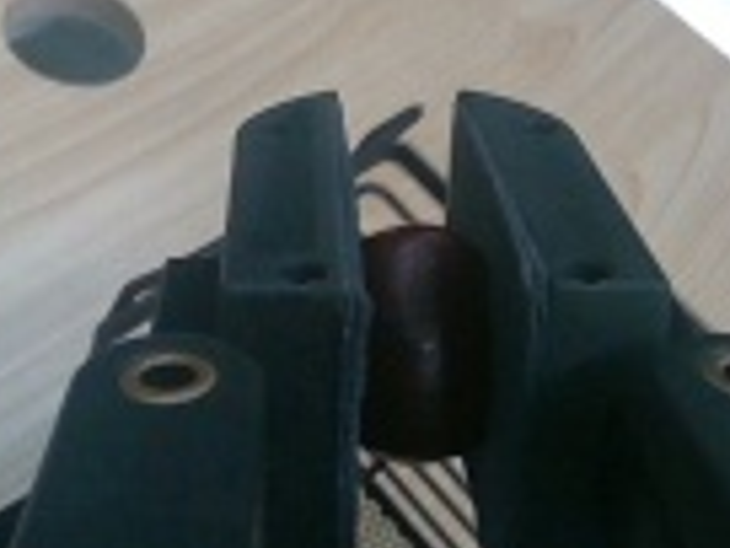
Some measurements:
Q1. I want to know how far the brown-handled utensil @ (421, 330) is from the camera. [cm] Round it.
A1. 9 centimetres

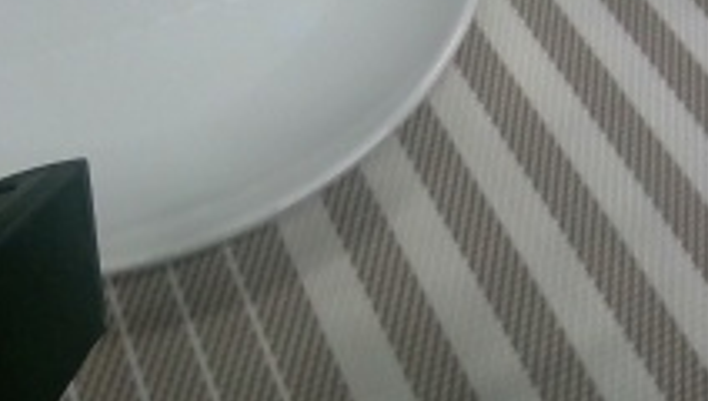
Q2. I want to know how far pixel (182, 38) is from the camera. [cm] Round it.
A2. 18 centimetres

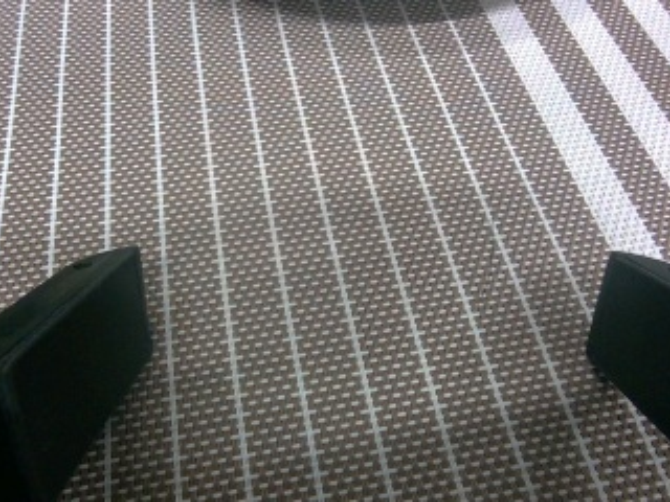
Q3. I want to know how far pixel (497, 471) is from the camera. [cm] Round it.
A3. 8 centimetres

